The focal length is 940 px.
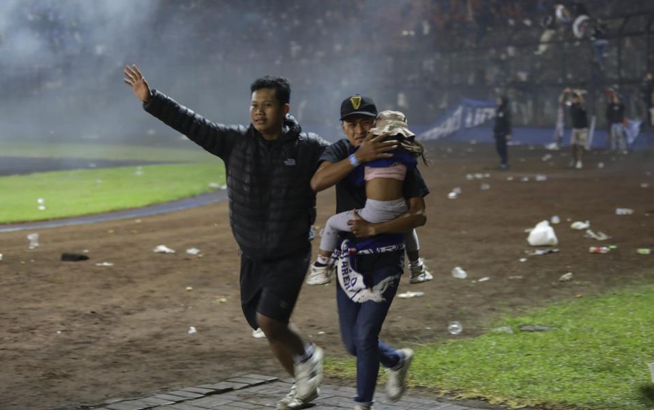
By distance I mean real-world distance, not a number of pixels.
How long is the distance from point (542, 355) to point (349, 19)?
3595 cm

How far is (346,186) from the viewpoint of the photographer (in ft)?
15.8

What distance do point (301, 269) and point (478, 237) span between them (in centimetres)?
750

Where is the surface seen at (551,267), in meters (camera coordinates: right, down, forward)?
(2.36, 0.65, 9.95)

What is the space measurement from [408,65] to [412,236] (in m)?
33.4

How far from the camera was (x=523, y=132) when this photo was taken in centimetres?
3294

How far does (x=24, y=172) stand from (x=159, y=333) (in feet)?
59.8

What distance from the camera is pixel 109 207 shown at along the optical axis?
1669 cm

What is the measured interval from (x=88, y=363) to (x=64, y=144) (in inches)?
1313

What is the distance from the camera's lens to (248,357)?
6.62 metres

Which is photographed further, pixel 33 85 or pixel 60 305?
pixel 33 85

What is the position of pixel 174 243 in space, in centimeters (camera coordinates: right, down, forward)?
(-196, 49, 1219)

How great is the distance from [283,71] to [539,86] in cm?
1380

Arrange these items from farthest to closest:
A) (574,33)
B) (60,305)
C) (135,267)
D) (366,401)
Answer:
(574,33) → (135,267) → (60,305) → (366,401)

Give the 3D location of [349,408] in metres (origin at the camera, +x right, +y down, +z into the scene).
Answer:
(0.12, 1.11, 5.14)

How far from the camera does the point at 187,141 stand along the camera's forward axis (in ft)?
136

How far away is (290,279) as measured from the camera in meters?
5.02

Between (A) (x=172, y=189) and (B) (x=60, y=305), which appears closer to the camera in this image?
(B) (x=60, y=305)

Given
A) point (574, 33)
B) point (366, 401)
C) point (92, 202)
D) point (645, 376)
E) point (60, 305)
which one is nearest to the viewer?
point (366, 401)

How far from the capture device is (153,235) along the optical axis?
12906mm

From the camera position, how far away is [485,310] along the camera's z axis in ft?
26.5

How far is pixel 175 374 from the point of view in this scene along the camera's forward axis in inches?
241

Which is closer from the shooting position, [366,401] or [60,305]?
[366,401]
